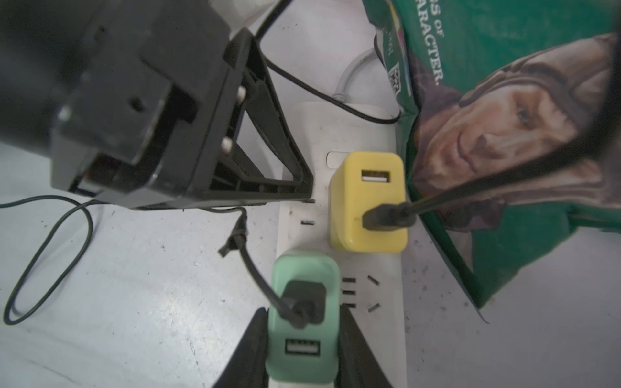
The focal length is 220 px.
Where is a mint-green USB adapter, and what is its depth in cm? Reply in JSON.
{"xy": [303, 367], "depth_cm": 7.2}
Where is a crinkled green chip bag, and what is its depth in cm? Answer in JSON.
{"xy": [537, 33], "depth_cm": 8.8}
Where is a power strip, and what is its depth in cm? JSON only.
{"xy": [303, 241], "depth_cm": 14.0}
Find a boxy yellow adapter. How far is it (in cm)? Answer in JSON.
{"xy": [350, 201], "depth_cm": 9.2}
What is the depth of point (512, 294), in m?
0.16
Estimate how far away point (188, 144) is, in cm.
6.9
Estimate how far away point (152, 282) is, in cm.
15.1
